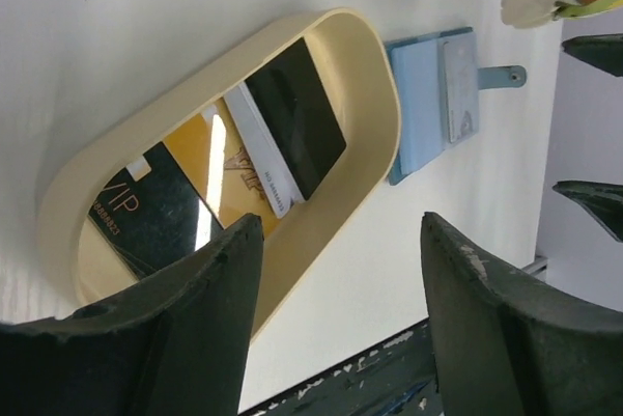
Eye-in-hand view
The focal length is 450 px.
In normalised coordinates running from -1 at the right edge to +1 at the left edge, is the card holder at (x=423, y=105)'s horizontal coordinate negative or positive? negative
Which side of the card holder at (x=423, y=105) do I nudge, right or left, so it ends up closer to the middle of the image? right
